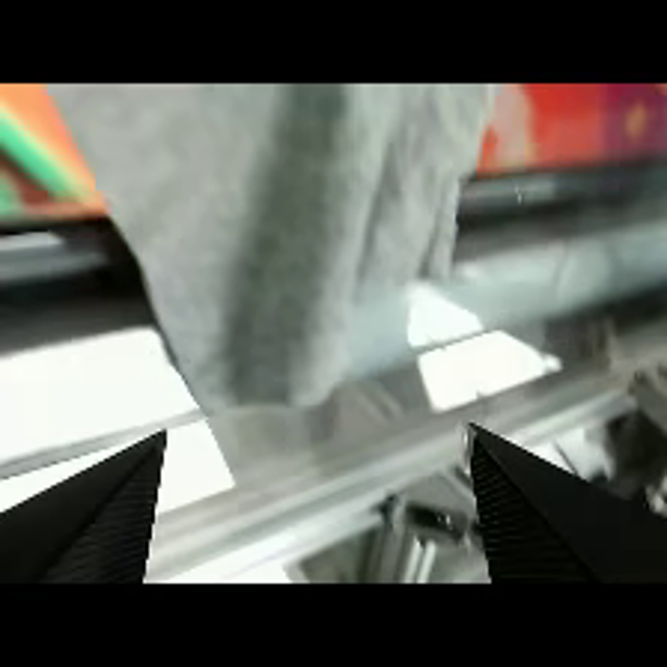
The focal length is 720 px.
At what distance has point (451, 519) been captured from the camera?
1.098 feet

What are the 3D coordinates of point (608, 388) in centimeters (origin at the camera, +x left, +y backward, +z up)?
(-18.1, -43.5, -2.6)

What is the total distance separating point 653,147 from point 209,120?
0.256 metres

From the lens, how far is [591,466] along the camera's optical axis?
1.672ft

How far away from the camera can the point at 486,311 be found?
1.105ft

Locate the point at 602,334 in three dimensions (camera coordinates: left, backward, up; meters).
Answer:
(-0.172, -0.422, 0.006)

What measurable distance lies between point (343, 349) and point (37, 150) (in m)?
0.144

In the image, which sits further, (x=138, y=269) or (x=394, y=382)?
(x=394, y=382)

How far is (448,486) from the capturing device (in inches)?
13.52

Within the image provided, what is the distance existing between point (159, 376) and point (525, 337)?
0.683 feet

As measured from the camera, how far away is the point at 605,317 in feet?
1.350

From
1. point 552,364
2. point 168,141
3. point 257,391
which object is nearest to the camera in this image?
point 168,141

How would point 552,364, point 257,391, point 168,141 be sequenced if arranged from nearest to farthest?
point 168,141 → point 257,391 → point 552,364

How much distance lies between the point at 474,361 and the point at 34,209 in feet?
0.759

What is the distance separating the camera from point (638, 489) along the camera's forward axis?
565 millimetres

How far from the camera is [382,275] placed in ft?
0.922

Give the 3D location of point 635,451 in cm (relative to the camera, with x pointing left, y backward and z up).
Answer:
(-24.1, -53.1, -7.9)

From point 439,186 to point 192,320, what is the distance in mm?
108

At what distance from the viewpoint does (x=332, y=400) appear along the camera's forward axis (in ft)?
0.998

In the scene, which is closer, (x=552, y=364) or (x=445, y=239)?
(x=445, y=239)

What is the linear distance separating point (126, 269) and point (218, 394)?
66 millimetres

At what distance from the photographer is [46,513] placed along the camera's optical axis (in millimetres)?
90
